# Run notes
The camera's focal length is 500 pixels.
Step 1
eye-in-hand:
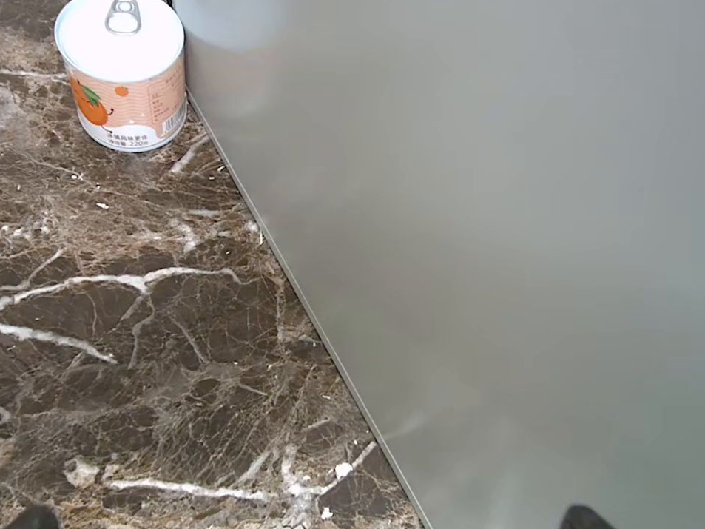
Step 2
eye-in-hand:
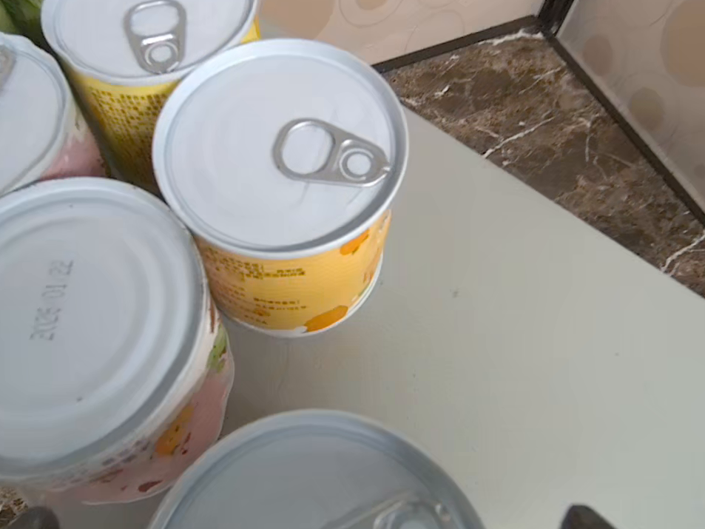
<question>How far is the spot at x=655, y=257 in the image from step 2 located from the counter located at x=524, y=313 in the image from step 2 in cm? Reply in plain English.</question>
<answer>Straight line: 52.6 centimeters.</answer>
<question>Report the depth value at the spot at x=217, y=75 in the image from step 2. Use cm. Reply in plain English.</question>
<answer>About 15.4 centimeters.</answer>
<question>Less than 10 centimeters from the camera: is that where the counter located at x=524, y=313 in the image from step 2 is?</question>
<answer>nope</answer>
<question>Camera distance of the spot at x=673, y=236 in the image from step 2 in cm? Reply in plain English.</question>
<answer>The camera is 64.7 centimeters from the spot at x=673, y=236 in the image from step 2.</answer>
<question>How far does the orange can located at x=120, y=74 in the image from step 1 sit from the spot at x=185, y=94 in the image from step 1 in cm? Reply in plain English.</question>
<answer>I get 5.8 centimeters.</answer>
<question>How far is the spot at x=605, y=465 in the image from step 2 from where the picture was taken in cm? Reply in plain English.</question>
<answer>Roughly 17.3 centimeters.</answer>
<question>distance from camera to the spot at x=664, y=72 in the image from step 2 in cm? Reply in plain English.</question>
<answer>Close to 72.5 centimeters.</answer>
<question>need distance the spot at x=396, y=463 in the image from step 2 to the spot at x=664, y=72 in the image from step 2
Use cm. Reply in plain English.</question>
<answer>I get 79.6 centimeters.</answer>
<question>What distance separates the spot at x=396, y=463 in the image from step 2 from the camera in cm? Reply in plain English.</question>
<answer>The spot at x=396, y=463 in the image from step 2 sits about 11.0 centimeters away.</answer>
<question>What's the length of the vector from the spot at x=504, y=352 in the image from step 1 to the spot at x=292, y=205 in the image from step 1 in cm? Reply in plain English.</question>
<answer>Roughly 14.4 centimeters.</answer>
